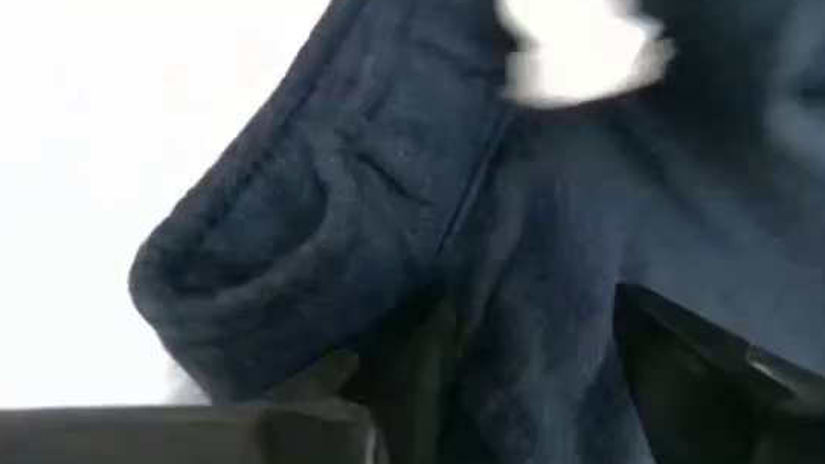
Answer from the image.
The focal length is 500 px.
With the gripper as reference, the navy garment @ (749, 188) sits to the right.
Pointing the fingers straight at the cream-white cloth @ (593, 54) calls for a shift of 2.0 cm to the right and 5.2 cm up.
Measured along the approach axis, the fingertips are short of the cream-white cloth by 4.9 cm.
